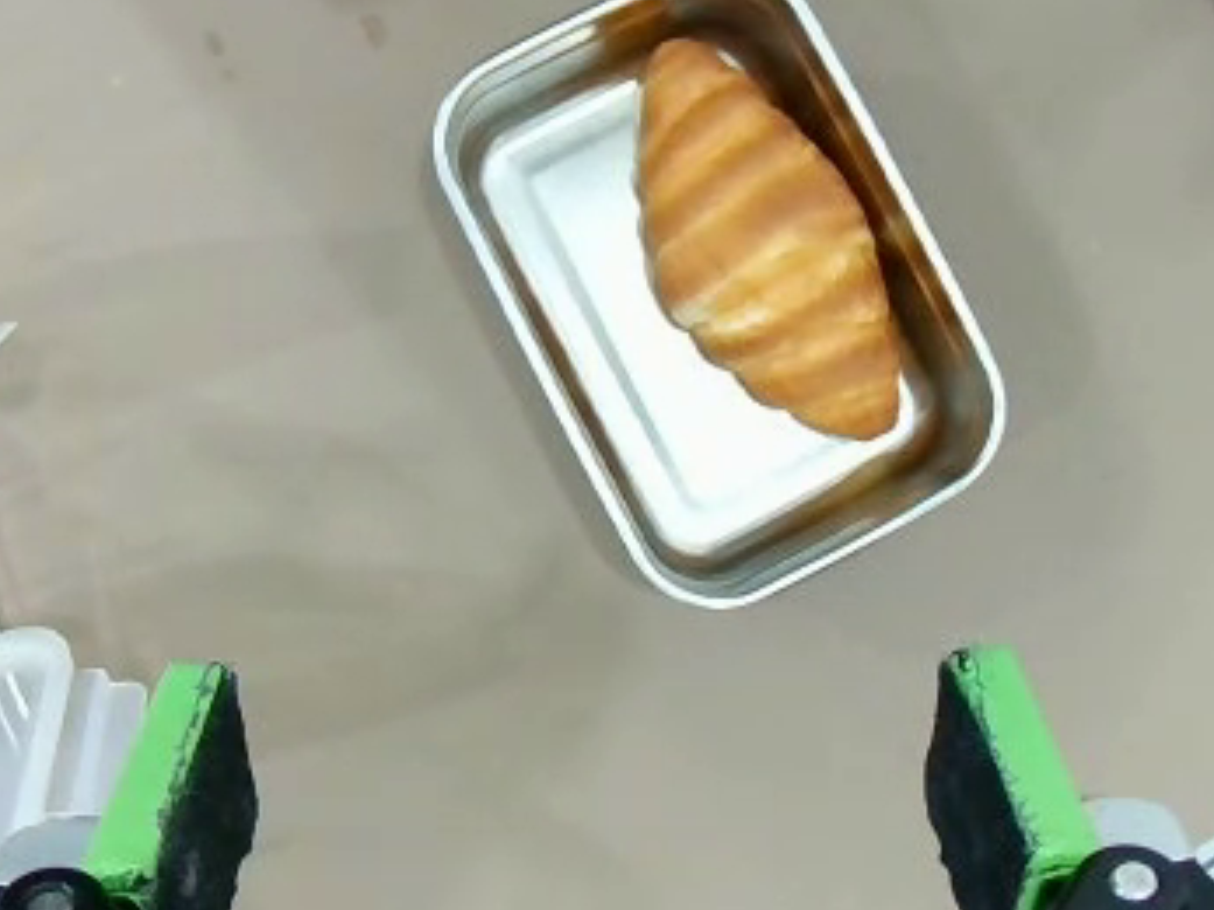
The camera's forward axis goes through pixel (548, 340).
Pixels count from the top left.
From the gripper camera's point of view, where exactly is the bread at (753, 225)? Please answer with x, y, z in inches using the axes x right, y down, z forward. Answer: 2.5, -1.2, 15.4
